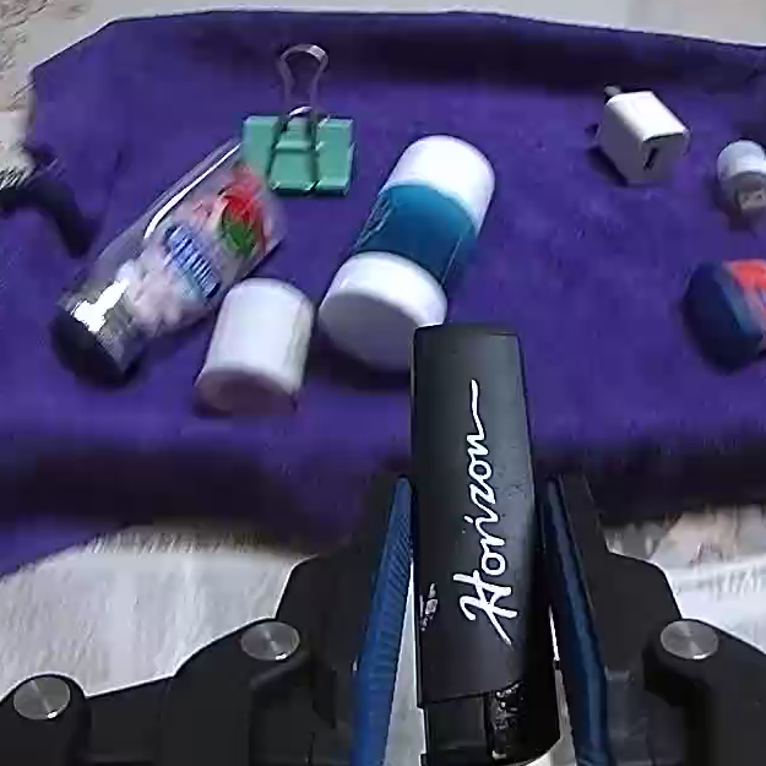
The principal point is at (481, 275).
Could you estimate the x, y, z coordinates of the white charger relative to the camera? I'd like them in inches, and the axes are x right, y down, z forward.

(2.6, -2.6, 11.3)

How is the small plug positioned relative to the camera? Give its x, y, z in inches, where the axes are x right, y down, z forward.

(4.4, -2.2, 11.4)

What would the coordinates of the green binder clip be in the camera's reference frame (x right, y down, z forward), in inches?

(-2.5, -2.3, 10.7)

